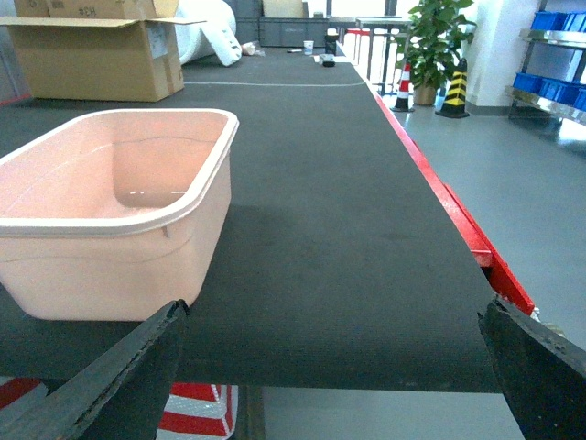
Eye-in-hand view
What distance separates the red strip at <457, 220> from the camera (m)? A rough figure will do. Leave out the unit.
0.59
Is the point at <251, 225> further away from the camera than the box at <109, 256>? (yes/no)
Yes.
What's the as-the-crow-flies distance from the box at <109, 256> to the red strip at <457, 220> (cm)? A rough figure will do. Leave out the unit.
51
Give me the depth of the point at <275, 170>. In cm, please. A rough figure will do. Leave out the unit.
76
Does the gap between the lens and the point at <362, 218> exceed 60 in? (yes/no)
No.
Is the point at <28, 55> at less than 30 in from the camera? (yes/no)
No.
